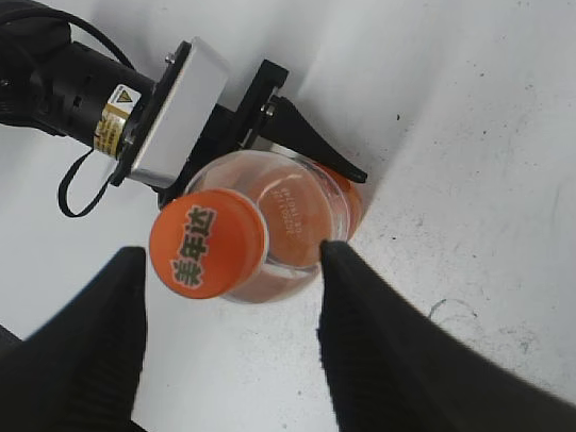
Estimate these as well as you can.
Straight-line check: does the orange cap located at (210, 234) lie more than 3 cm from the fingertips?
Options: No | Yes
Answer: No
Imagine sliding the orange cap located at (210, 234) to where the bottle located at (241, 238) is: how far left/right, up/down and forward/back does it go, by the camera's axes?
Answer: 0.8 cm right, 0.1 cm down and 0.1 cm forward
